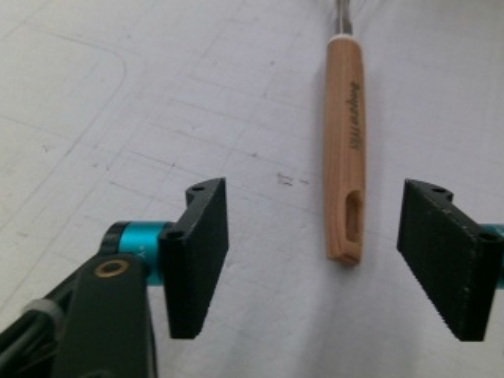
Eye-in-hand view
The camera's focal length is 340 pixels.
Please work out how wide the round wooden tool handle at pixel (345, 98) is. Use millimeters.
Approx. 19 mm

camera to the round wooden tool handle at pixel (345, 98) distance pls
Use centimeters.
Approx. 16.5 cm

